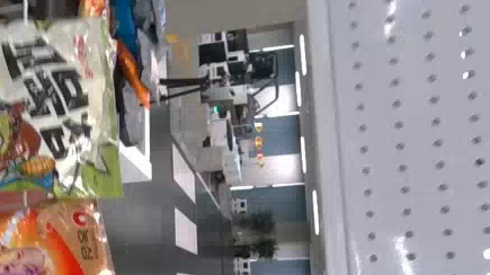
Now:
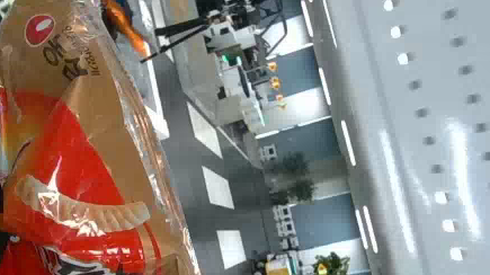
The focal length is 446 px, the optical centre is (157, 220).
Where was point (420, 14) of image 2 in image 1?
[383, 212]
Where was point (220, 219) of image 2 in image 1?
[182, 262]
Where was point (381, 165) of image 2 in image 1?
out of view
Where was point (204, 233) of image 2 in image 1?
[164, 272]
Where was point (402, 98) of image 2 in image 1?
[360, 271]
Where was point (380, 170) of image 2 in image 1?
out of view
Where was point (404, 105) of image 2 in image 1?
out of view
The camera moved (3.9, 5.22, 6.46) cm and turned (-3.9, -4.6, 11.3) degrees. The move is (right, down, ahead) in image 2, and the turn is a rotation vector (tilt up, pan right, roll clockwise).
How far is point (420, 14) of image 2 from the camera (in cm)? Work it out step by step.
Same point in image 1: (383, 212)
Lens distortion: small
Without the rotation = (383, 212) rotated by (3.9, 4.6, -11.3) degrees = (422, 130)
Shift in y = 130 - 14 = 116 px
Pixels from centre = 130 - 220 = -90 px
Depth = (focal length · move down - pixels from centre · move ahead) / shift = (446 · 5.22 - (-90) · 6.46) / 116 = (2328.12 - (-581.4)) / 116 = 2909.52 / 116 = 25.1 cm
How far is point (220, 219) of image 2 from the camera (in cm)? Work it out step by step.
Same point in image 1: (182, 262)
Lens distortion: small
Without the rotation = (182, 262) rotated by (3.9, 4.6, -11.3) degrees = (223, 223)
Shift in y = 223 - 219 = 4 px, too small to triangulate
Estimated depth ≈ 541.9 cm
